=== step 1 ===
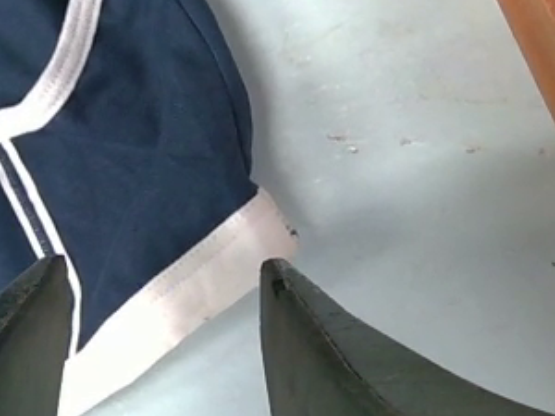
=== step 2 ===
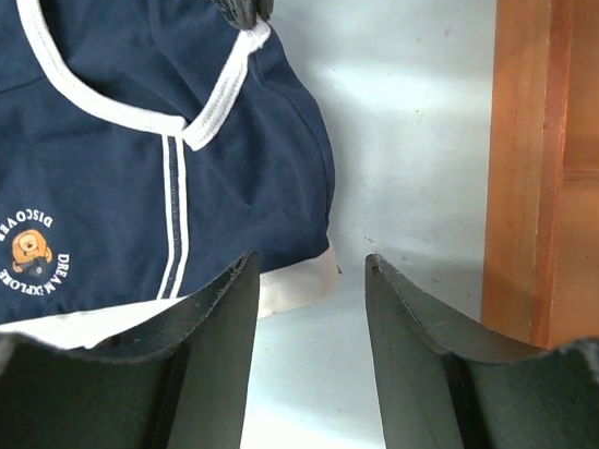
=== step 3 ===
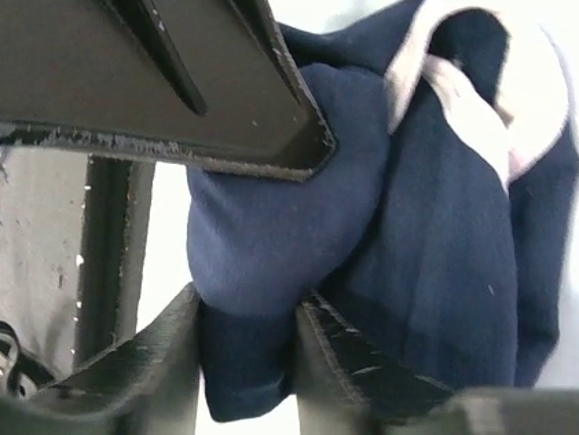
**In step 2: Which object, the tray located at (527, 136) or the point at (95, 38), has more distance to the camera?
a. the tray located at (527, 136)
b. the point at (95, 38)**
b

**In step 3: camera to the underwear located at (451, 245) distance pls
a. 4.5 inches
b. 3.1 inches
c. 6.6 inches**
a

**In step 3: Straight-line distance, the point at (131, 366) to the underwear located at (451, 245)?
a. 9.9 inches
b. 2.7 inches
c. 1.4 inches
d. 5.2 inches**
b

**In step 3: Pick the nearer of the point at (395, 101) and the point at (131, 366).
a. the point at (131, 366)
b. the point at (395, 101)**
a

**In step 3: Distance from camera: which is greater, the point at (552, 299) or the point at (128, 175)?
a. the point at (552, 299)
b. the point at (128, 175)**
b

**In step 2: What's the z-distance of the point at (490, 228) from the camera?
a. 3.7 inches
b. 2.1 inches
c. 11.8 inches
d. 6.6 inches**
d

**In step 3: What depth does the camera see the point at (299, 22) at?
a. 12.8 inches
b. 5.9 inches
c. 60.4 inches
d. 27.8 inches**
b

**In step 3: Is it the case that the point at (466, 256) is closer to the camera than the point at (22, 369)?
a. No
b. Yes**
b

